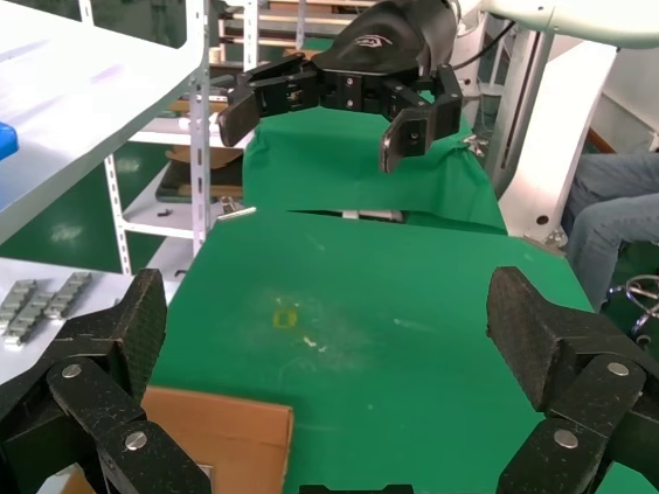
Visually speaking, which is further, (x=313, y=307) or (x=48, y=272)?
(x=48, y=272)

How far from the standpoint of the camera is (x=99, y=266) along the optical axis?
207.5cm

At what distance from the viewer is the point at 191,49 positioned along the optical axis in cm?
70.3

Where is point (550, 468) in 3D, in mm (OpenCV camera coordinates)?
(34, 34, 80)

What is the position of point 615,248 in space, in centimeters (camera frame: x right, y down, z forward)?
(103.3, 0.5, 192.2)

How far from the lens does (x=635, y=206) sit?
188.9 cm

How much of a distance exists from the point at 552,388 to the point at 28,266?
99.1 cm

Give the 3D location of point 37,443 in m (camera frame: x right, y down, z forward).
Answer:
(-0.056, 0.038, 0.092)

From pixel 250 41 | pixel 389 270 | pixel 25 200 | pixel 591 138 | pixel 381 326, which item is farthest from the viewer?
pixel 591 138

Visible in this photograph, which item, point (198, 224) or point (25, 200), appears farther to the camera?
point (198, 224)

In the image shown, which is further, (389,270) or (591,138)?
(591,138)

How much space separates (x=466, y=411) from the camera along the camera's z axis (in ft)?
1.963

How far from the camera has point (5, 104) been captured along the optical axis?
1.639 feet

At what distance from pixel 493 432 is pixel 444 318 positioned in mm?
194

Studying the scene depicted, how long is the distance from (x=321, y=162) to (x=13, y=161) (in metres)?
1.106

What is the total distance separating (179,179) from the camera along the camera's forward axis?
2.136 metres

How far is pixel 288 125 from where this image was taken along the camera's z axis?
1.456 m

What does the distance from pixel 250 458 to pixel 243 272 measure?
1.104 ft

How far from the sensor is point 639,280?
2403mm

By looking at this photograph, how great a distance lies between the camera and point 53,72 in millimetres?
595

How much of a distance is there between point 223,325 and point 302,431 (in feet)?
0.652

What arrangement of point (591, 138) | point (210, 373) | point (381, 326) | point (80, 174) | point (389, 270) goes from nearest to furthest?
point (80, 174) → point (210, 373) → point (381, 326) → point (389, 270) → point (591, 138)

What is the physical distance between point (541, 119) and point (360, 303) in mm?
1496
